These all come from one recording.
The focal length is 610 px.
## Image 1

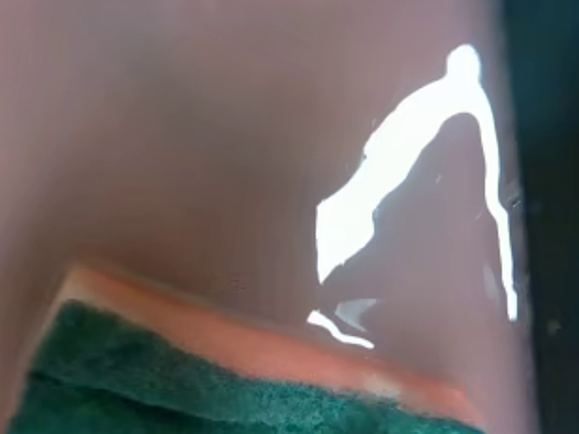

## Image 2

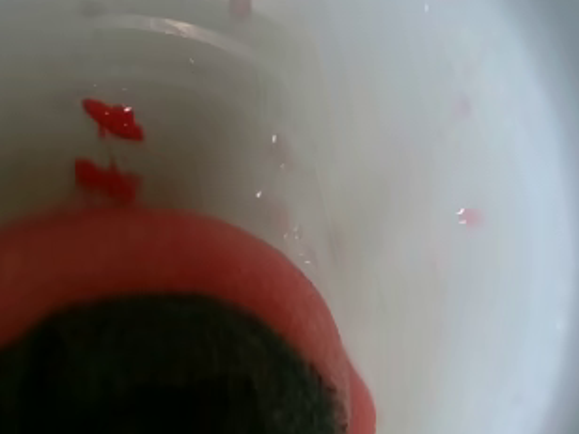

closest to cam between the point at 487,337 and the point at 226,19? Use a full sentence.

Looking at the point at 487,337 and the point at 226,19, the camera sits closer to the point at 226,19.

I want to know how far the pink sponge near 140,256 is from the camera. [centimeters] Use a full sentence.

The estimated depth of the pink sponge near 140,256 from the camera is 8.3 centimeters.

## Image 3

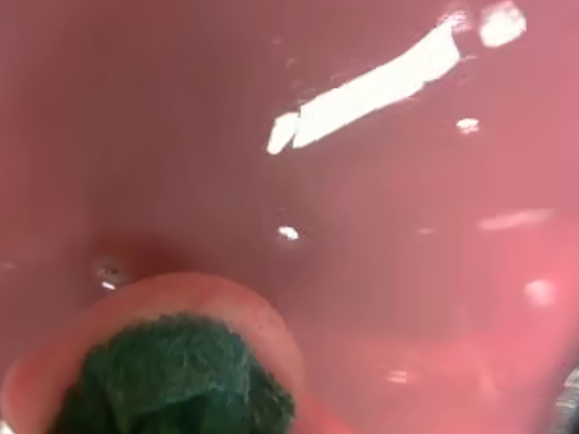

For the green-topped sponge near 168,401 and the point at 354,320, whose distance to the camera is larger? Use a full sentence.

Between the green-topped sponge near 168,401 and the point at 354,320, the more distant from the lens is the point at 354,320.

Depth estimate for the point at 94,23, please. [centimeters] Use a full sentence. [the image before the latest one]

The distance between the lens and the point at 94,23 is 8.8 centimeters.

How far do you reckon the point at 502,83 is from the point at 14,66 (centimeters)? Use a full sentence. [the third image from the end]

The distance from the point at 502,83 to the point at 14,66 is 11.0 centimeters.

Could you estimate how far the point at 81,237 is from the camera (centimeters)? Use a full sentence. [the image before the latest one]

The distance between the camera and the point at 81,237 comes out to 8.5 centimeters.

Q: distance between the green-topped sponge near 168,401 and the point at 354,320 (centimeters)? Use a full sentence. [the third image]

The estimated distance from the point at 354,320 to the green-topped sponge near 168,401 is 6.4 centimeters.

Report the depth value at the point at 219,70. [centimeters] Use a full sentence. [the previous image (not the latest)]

From the lens, the point at 219,70 is about 9.4 centimeters away.

